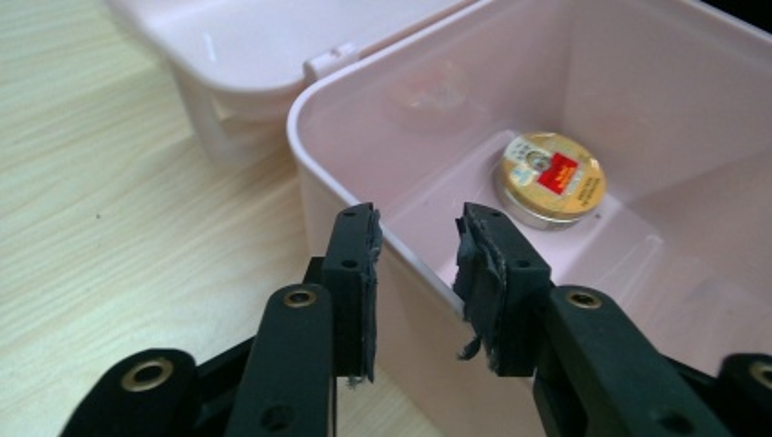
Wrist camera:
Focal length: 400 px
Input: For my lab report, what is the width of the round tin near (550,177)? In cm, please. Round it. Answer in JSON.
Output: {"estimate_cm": 7}
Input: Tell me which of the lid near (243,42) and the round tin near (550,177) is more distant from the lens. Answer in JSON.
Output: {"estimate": "round tin"}
